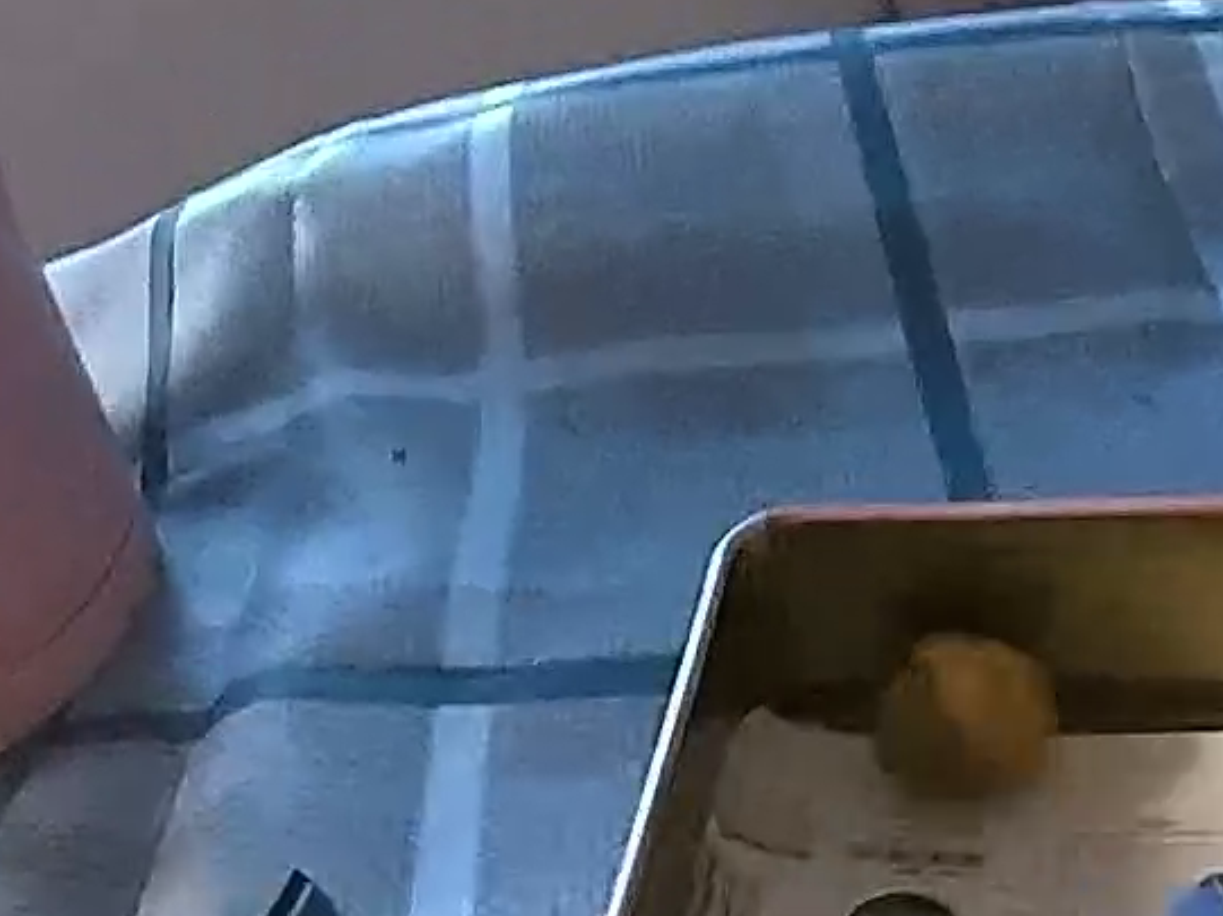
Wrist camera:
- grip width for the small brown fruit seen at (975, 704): 0.027 m.
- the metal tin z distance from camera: 0.216 m.
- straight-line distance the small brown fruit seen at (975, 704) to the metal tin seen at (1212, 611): 0.044 m.
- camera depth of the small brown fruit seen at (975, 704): 0.207 m.
